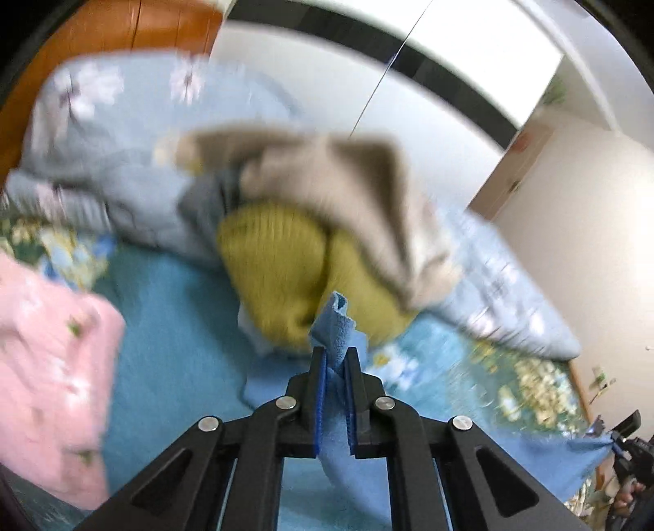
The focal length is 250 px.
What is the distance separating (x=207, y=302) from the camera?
29.4cm

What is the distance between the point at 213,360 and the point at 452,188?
1874mm

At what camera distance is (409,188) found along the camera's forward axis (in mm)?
295

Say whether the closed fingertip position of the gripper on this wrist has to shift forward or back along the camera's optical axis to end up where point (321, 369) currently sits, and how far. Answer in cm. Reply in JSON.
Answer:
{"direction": "back", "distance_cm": 2.8}

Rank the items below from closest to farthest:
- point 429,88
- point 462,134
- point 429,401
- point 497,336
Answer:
1. point 429,401
2. point 497,336
3. point 429,88
4. point 462,134

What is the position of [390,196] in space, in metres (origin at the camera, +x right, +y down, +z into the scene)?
(0.078, -0.117, 0.304)

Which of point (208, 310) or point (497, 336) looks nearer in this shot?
point (208, 310)

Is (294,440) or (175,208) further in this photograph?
(175,208)

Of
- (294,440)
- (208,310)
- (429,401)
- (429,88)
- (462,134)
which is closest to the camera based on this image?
(294,440)

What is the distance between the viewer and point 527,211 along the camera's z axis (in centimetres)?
205.0

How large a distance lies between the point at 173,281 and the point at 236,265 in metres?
0.121

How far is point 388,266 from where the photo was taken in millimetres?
299

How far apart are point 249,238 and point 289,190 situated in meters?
0.071

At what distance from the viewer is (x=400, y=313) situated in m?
0.328

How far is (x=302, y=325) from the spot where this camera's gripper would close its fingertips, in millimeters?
103

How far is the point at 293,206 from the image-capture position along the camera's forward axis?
0.859ft

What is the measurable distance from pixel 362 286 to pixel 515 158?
131.59 inches

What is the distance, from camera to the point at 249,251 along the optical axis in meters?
0.245

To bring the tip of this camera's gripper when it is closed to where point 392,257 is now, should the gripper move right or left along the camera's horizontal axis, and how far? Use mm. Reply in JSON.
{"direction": "right", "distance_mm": 78}

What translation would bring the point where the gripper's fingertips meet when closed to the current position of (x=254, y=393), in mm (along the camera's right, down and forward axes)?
(-82, 81, 118)

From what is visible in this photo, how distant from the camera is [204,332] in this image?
0.267 meters

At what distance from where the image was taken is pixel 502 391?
0.404m

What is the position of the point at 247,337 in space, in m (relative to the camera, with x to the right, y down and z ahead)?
(-0.100, 0.061, 0.290)

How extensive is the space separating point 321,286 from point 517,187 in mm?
3163

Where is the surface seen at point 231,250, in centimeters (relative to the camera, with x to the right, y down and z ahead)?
(-10.4, -3.9, 24.6)

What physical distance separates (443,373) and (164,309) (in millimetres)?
431

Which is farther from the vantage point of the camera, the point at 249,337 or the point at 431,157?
the point at 431,157
